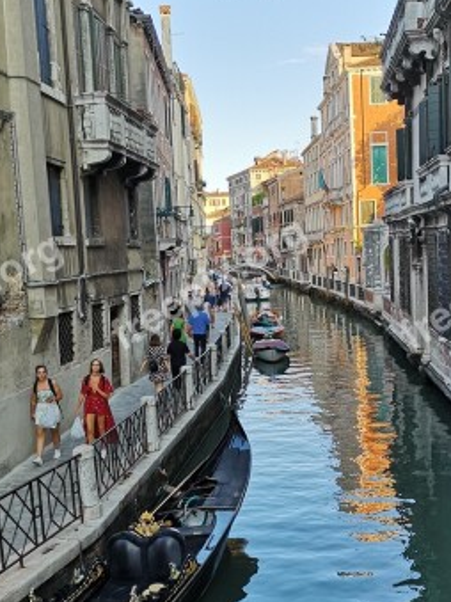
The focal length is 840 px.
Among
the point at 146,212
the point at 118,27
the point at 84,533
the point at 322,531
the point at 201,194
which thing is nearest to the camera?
the point at 84,533

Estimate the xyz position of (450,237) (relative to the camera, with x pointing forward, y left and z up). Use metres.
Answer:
(15.49, -4.17, 1.18)

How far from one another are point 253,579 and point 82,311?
583cm

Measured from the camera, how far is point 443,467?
476 inches

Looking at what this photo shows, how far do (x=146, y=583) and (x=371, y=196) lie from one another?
34.3 metres

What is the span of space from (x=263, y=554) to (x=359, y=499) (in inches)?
91.8

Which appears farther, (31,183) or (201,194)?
(201,194)

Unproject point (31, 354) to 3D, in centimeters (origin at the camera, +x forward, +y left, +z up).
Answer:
(1057, 243, -67)

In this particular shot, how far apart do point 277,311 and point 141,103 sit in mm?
25770

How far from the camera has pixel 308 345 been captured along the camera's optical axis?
1115 inches

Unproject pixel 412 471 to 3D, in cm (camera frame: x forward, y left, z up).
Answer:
(1209, -275, -250)

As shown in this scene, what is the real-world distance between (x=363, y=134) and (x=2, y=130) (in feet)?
102

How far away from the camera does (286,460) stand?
13.1 m

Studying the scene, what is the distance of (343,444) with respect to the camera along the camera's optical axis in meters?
14.0

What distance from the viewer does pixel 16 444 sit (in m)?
10.0

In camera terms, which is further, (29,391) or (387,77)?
(387,77)

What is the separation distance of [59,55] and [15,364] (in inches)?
194

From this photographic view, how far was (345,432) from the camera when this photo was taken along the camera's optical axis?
1489 centimetres

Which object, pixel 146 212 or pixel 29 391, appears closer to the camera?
pixel 29 391

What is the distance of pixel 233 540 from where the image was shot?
9437mm

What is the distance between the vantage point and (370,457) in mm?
13042

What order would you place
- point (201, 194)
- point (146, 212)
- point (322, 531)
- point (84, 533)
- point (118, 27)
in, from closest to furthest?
point (84, 533) → point (322, 531) → point (118, 27) → point (146, 212) → point (201, 194)

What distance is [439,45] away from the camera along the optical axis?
55.0ft
